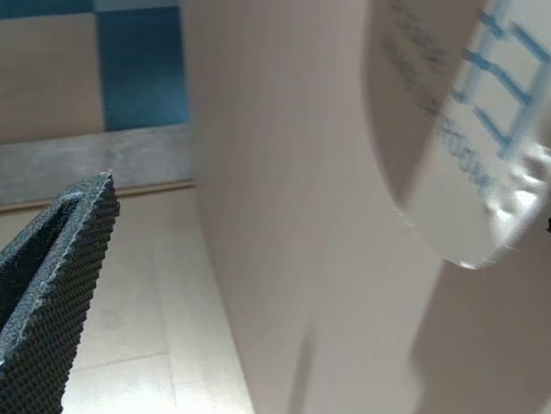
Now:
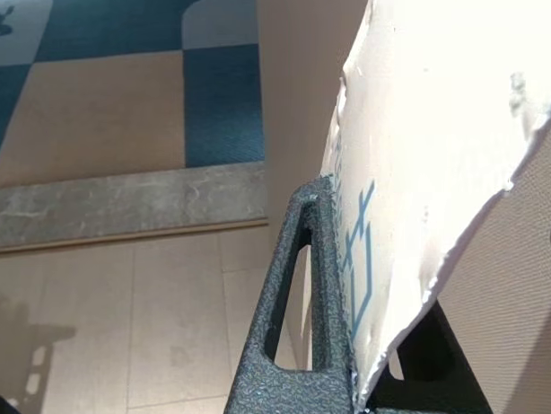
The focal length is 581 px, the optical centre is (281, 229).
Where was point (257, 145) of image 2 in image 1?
[177, 107]
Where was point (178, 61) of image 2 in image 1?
[90, 24]
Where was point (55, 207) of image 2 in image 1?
out of view
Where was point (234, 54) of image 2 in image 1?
[150, 16]
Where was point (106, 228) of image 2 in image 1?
[24, 195]
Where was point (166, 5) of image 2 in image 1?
out of view
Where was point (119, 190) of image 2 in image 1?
[36, 156]
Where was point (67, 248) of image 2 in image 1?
out of view
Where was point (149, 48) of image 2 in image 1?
[58, 10]
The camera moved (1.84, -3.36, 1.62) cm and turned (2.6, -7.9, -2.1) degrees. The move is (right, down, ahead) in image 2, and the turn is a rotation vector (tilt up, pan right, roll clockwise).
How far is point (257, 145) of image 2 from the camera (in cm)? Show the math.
Same point in image 1: (177, 107)
Lens distortion: small
Corrected for the turn = (177, 107) rotated by (-2.6, 7.9, 2.1) degrees = (263, 134)
Disparity in y = 134 - 145 = -11 px
Pixels from centre = 134 - 229 = -95 px
Depth = (focal length * move down - pixels from centre * move ahead) / disparity = (581 * (-3.36) - (-95) * 1.62) / (-11) = (-1952.16 - (-153.9)) / (-11) = -1798.26 / (-11) = 163.5 cm
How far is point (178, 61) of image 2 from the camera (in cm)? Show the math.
Same point in image 1: (90, 24)
Lens distortion: small
Corrected for the turn = (90, 24) rotated by (-2.6, 7.9, 2.1) degrees = (184, 54)
Disparity in y = 54 - 61 = -7 px, too small to triangulate
Estimated depth ≈ 203.2 cm
